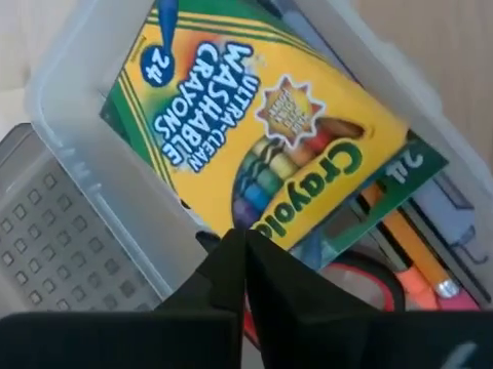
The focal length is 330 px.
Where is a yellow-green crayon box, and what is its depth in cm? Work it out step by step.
Pixel: (263, 133)
Endpoints: (138, 33), (340, 202)
Apparent size = √((340 - 138)² + (202 - 33)²) = 263 px
Actual size ≈ 9.5 cm
Distance = focal length × actual size / apparent size = 330 × 9.5 / 263 = 11.9 cm
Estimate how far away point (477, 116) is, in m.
0.122
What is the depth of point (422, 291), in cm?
13.7
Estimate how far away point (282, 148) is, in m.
0.111
